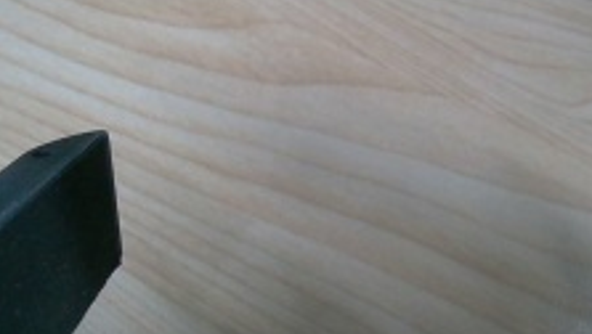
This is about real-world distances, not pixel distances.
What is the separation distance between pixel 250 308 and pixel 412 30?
3.37 inches

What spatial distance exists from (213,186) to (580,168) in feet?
0.280

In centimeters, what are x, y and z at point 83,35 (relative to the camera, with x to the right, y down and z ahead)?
(-5.8, -3.6, 15.8)

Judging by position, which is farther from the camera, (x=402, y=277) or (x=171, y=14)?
(x=171, y=14)

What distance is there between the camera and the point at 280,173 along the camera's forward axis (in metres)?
0.135

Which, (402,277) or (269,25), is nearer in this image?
(402,277)

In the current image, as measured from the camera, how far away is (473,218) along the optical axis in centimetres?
12.8

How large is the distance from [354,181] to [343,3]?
0.188 ft

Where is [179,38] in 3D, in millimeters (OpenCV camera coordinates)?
(-32, -35, 157)

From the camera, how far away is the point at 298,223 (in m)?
0.128

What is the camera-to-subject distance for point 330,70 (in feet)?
0.489

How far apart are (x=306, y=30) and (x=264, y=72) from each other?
0.019 m

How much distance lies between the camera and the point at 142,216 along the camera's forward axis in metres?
0.131

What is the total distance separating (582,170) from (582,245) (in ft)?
0.062

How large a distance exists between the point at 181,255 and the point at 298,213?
0.026 metres

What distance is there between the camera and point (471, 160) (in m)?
0.134

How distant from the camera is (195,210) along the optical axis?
0.131 m

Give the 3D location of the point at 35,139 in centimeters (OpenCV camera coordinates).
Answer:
(-6.3, -0.7, 14.2)

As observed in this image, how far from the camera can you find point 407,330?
11.7cm

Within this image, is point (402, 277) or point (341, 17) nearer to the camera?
point (402, 277)

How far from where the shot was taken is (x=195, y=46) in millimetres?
155
